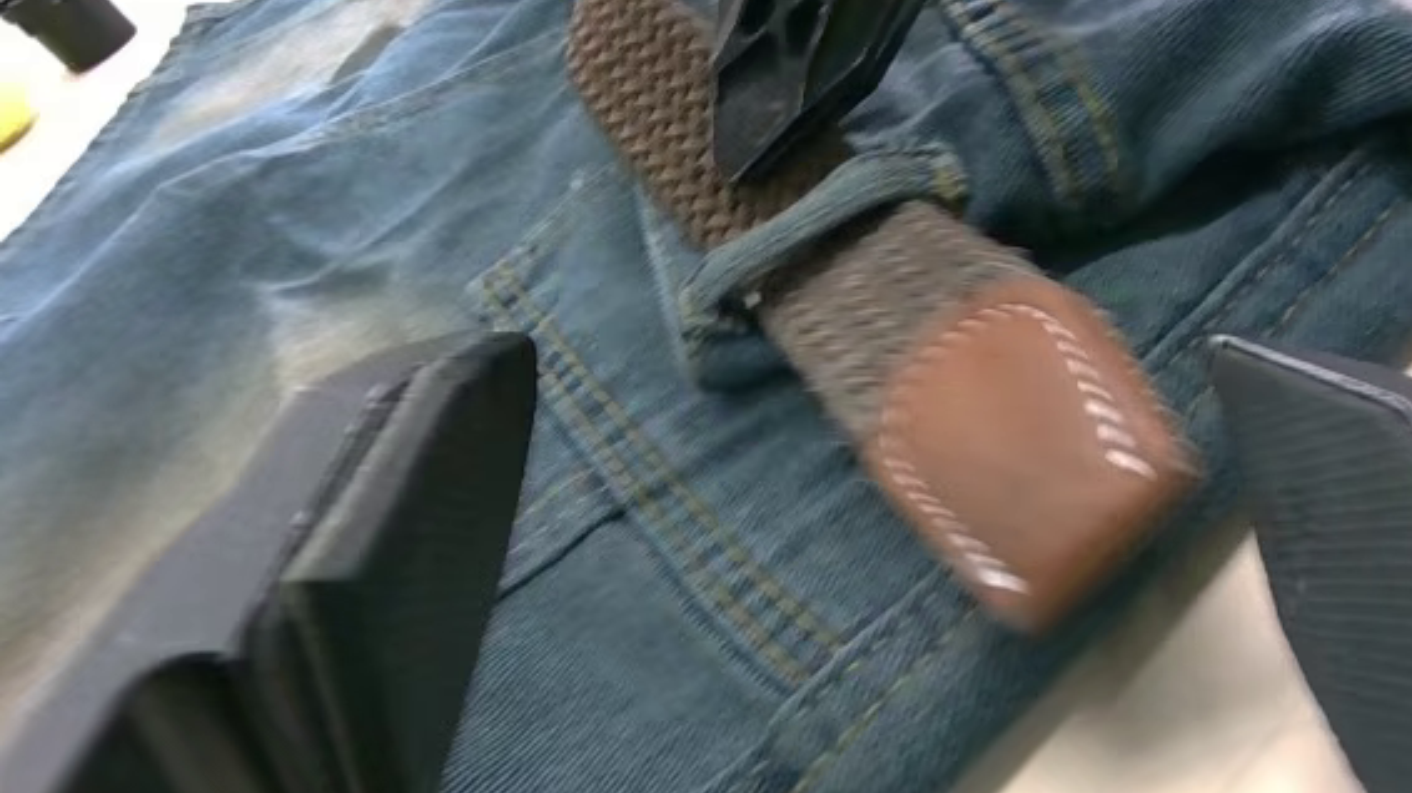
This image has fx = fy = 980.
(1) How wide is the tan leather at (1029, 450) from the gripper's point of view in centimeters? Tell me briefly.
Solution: Something like 3.4 cm.
